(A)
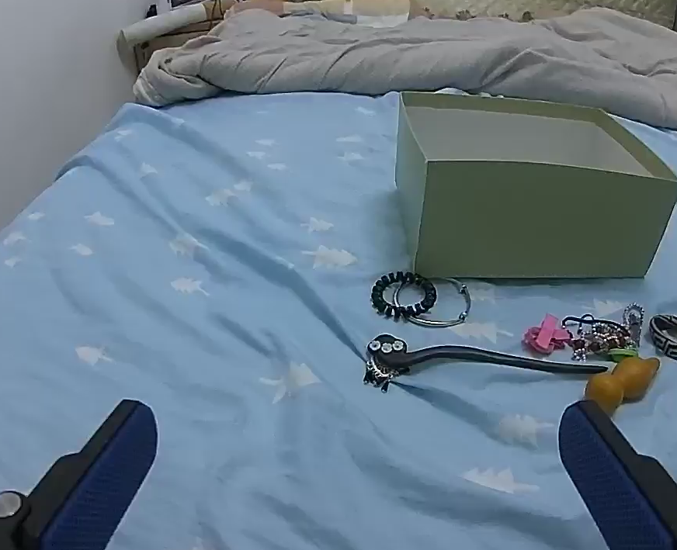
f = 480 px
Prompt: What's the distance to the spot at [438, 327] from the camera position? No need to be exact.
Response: 35 cm

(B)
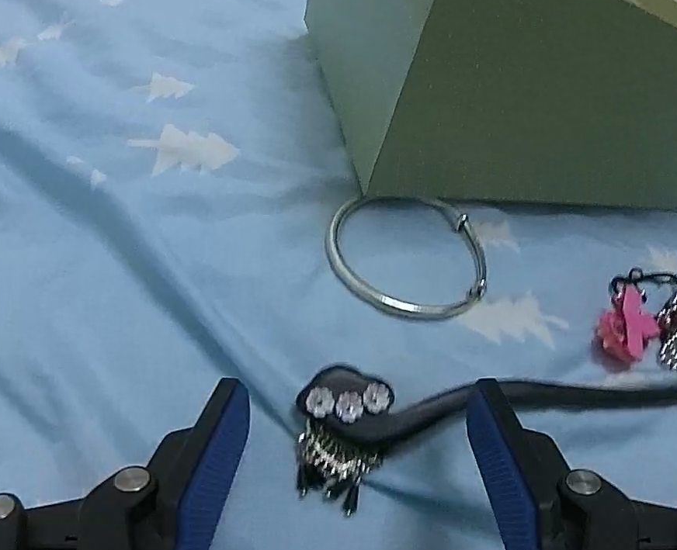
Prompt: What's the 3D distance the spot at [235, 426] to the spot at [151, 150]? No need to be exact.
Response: 13 cm

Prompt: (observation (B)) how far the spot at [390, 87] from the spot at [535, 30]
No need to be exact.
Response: 6 cm

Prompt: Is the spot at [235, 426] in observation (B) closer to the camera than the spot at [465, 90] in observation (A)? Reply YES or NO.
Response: YES

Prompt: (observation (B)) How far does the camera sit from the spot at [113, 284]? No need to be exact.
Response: 14 cm

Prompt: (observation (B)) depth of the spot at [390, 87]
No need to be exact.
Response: 16 cm

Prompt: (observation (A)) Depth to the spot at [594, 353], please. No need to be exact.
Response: 32 cm

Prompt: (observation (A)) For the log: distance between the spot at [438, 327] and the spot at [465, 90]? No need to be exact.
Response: 62 cm

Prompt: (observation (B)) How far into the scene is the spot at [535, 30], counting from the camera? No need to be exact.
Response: 14 cm

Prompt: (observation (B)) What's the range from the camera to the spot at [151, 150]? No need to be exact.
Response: 19 cm

